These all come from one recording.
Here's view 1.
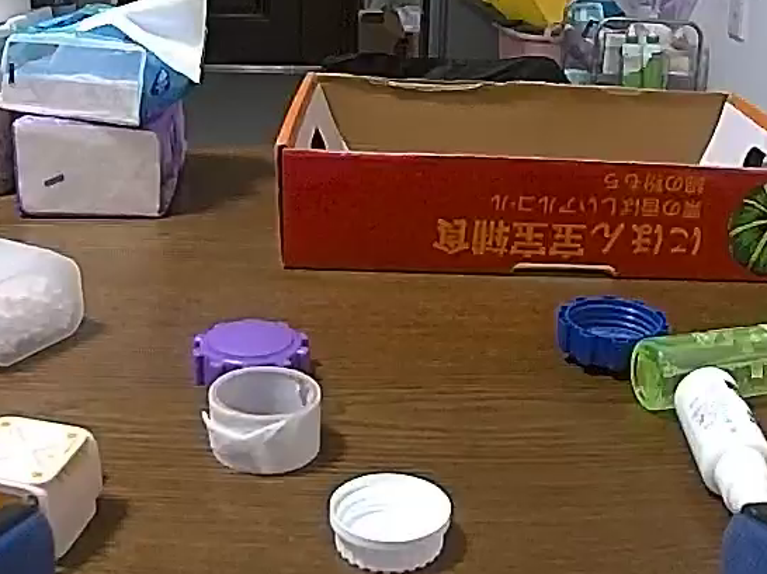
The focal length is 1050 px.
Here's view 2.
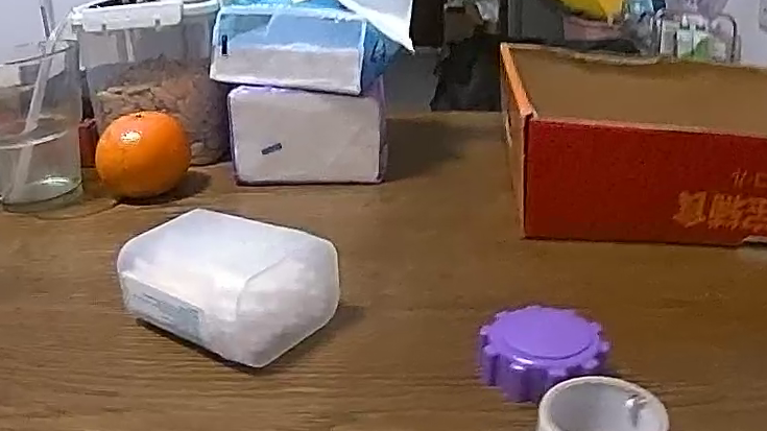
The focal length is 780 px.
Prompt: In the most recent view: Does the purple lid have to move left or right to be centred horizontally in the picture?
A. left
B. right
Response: A. left

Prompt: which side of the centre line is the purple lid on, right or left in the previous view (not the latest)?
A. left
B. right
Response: A. left

